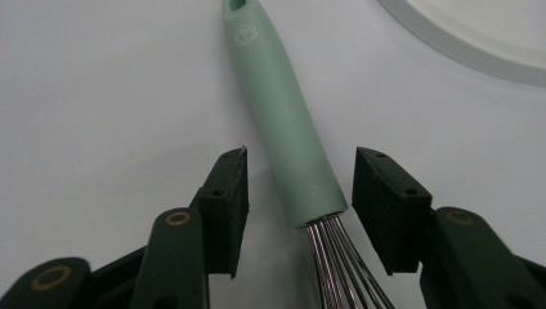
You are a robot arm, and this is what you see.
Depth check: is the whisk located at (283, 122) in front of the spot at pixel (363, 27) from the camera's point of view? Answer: Yes
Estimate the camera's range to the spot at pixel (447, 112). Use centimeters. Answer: 14.1 cm
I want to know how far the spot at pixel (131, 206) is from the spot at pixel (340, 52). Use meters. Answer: 0.128 m
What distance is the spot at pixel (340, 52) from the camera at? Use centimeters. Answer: 14.9 cm
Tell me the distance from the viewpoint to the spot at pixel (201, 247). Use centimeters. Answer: 5.8 cm
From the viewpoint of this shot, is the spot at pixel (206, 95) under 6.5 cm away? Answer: No
